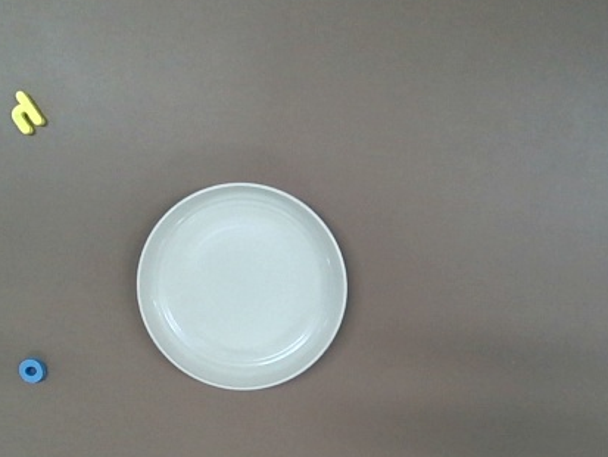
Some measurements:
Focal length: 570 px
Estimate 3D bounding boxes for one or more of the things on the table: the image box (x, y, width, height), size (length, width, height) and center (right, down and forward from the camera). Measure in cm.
white plate: [137, 183, 210, 206]; [19.4, 19.3, 2.0]; [-5.9, 5.8, 54.8] cm

